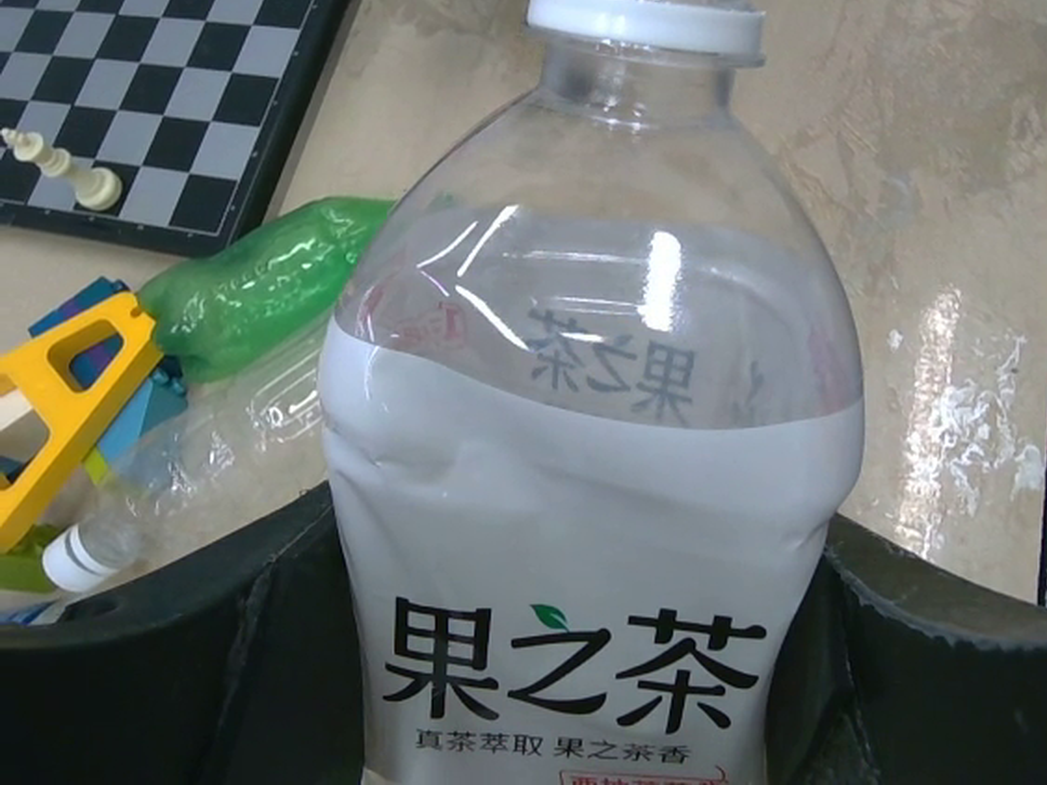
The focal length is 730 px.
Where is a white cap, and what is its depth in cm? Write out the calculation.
Location: (67, 562)
Edges: (55, 584), (87, 553)
Apparent span = √((87 − 55)² + (584 − 553)²) = 45 px
True span ≈ 2.1 cm
Distance from the camera = focal length × true span / apparent span = 730 × 2.1 / 45 = 34.1 cm
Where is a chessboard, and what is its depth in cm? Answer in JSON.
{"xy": [162, 58], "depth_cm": 45.7}
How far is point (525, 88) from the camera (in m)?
0.430
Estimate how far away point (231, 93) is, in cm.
43.9
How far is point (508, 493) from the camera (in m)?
0.084
